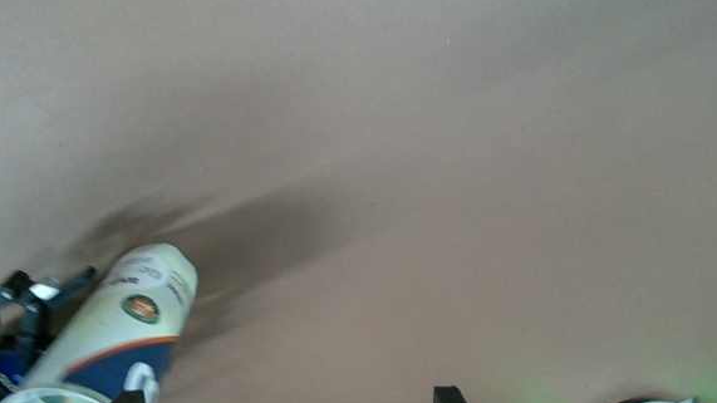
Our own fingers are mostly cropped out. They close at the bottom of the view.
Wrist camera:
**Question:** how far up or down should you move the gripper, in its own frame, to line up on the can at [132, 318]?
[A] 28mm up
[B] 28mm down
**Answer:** B

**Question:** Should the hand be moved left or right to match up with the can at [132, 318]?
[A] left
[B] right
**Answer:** A

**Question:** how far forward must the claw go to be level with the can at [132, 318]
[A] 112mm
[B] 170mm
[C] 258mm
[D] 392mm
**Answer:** B

